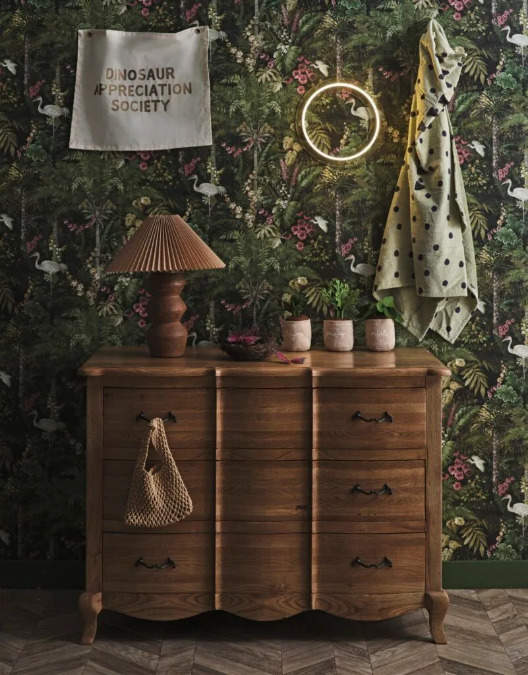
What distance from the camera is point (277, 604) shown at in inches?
104

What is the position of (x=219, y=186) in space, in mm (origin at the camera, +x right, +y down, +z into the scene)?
(-177, -604, 3066)

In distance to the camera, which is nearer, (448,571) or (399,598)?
(399,598)

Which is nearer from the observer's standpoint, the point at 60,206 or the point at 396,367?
the point at 396,367

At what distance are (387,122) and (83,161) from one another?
48.2 inches

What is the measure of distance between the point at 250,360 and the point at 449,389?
0.90 m

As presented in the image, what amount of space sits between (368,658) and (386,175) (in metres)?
1.80

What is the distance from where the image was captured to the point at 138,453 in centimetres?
265

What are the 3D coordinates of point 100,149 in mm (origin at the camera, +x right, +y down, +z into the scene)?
(-652, -750, 3051)

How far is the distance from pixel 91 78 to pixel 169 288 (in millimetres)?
950

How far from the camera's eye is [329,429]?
263 cm

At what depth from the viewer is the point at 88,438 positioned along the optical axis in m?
2.65

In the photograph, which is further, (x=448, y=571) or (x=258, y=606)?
(x=448, y=571)

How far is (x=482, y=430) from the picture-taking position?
3.13 metres

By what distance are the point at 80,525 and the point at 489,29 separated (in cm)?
259

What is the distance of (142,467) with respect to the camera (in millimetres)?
2564

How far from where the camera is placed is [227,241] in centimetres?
308

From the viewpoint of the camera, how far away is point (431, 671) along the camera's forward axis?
2.50 metres

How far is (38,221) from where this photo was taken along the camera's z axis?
310cm

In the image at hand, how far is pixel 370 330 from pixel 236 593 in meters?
1.07

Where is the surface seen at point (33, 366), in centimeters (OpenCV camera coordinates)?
(-95, 12, 315)
